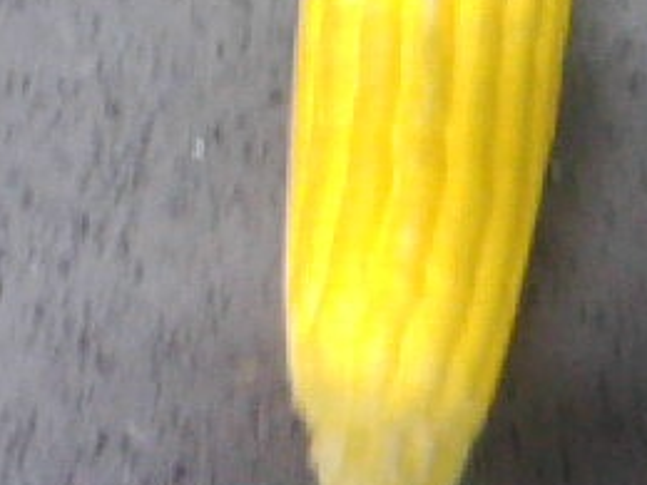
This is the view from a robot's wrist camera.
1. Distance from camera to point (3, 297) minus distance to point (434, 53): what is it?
In this image, point (3, 297) is behind point (434, 53) by roughly 35 millimeters.
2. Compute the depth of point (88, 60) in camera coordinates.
The range from the camera to point (88, 60) is 246 millimeters.
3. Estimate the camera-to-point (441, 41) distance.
Seen from the camera, point (441, 41) lies at a depth of 204 millimeters.
